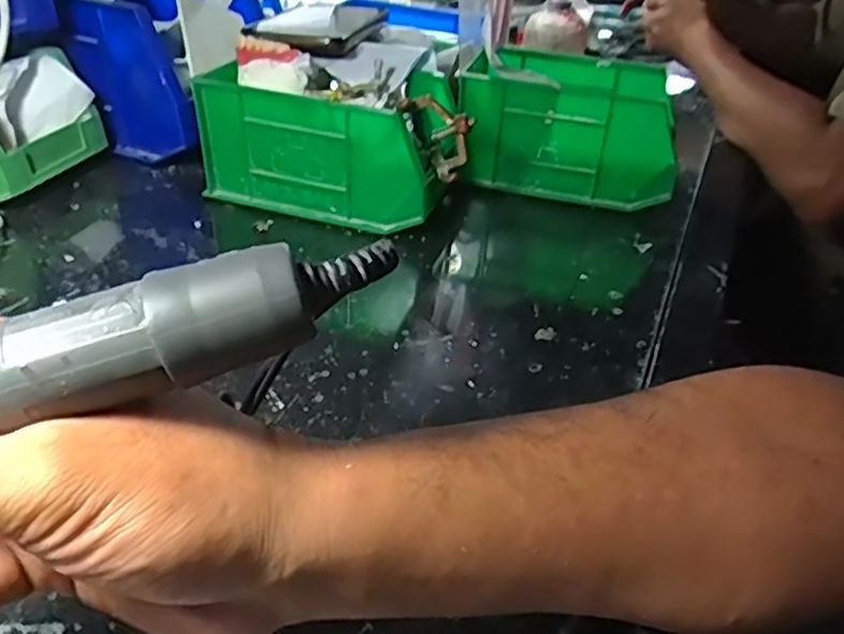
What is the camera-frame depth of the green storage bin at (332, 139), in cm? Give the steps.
Opposite edges: (198, 128), (443, 185)
Real size across the line of sight ~ 18.4 cm
Size in the image = sqrt((443 - 198)**2 + (185 - 128)**2) = 252 px
Focal length ~ 700 px
Distance = focal length * real size / size in the image = 700 * 18.4 / 252 = 51.1 cm
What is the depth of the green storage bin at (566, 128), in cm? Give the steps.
Opposite edges: (458, 107), (673, 136)
Real size across the line of sight ~ 17.5 cm
Size in the image = sqrt((673 - 458)**2 + (136 - 107)**2) = 217 px
Distance = focal length * real size / size in the image = 700 * 17.5 / 217 = 56.5 cm
